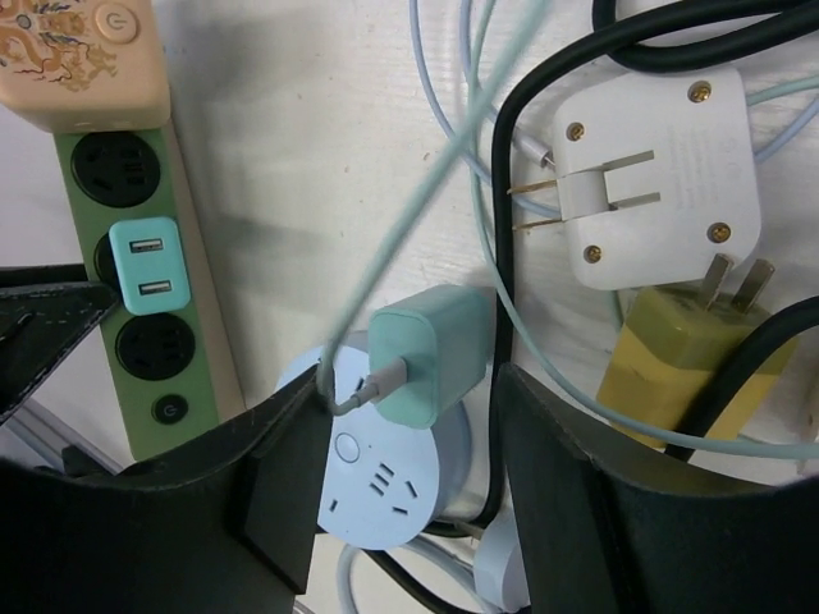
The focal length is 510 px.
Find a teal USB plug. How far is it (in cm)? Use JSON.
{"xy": [146, 246], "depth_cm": 22.5}
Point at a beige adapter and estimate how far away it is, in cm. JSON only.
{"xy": [81, 60], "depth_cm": 19.0}
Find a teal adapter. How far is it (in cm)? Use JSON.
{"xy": [439, 329], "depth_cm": 16.7}
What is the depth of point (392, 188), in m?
0.224
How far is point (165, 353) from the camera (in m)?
0.259
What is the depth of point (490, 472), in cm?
22.4
